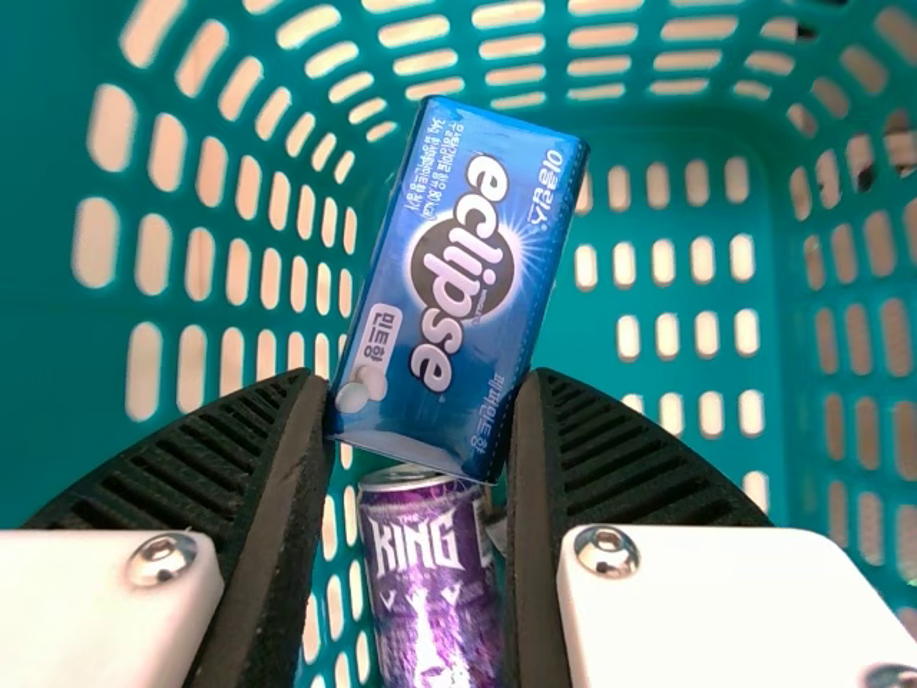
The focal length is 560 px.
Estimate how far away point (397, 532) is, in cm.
22.4
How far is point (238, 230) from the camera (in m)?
0.19
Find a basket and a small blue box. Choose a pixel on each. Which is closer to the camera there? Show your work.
Basket: at (202, 151), depth ≈ 17.2 cm
Small blue box: at (469, 244), depth ≈ 11.8 cm
Depths: 11.8 < 17.2
Closer to the camera: small blue box
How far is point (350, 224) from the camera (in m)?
0.27
